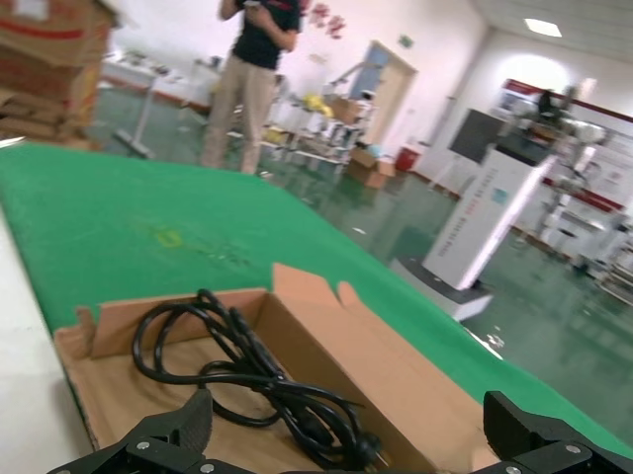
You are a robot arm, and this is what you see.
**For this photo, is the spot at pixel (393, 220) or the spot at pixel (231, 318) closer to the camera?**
the spot at pixel (231, 318)

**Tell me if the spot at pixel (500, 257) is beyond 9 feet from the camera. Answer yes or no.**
yes

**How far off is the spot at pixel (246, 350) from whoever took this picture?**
1.1 feet

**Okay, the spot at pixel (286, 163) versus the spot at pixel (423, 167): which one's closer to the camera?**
the spot at pixel (286, 163)

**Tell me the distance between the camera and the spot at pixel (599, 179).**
18.1 feet

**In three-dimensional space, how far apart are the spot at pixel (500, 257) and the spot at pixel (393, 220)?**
5.2 feet

